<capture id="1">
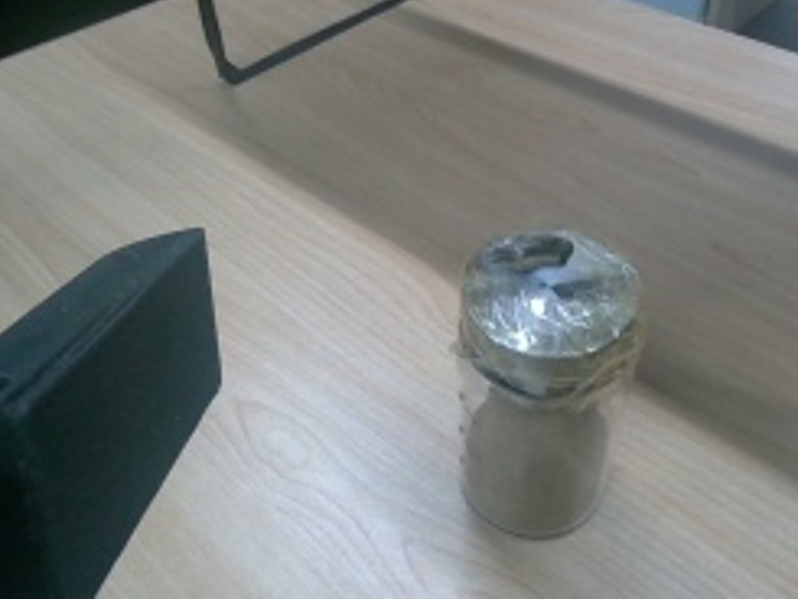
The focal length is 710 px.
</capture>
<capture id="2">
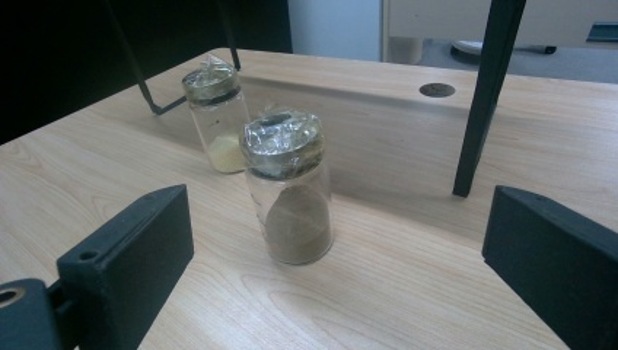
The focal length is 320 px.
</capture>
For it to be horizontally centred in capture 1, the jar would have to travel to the left.
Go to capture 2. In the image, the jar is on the left.
